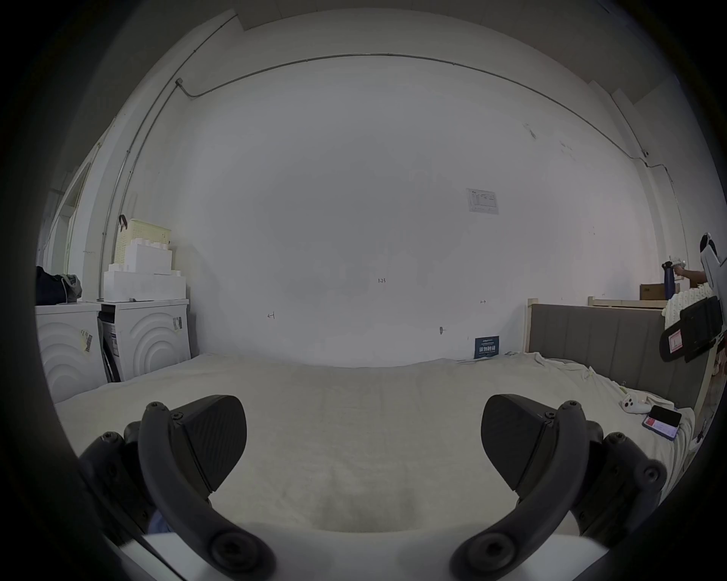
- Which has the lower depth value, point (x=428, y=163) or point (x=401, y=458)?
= point (x=401, y=458)
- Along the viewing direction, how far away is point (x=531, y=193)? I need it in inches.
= 45.9
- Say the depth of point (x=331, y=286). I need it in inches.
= 46.7
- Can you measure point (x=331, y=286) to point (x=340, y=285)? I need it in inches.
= 2.2
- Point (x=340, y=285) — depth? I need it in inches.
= 46.7
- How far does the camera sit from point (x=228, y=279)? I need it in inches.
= 47.5
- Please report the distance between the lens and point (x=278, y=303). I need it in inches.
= 47.0
